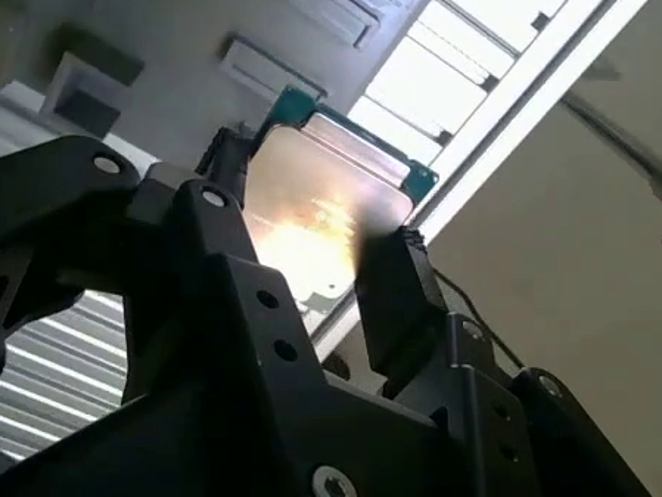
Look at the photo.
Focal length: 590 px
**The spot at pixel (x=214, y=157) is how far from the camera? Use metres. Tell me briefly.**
The distance from the camera to the spot at pixel (x=214, y=157) is 0.133 m.

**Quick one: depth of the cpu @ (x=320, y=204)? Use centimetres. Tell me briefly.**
From the viewpoint of this photo, the cpu @ (x=320, y=204) is 14.3 cm away.

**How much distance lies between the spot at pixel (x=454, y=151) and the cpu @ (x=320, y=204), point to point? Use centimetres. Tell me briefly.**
From the spot at pixel (x=454, y=151) to the cpu @ (x=320, y=204) it is 22.7 cm.

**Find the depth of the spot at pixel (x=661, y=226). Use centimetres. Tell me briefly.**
The camera sees the spot at pixel (x=661, y=226) at a depth of 135.7 cm.

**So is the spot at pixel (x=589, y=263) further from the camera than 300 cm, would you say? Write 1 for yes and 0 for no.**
0

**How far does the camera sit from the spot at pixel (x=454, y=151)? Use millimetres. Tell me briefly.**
Along the camera's viewing axis, the spot at pixel (x=454, y=151) is 352 mm out.

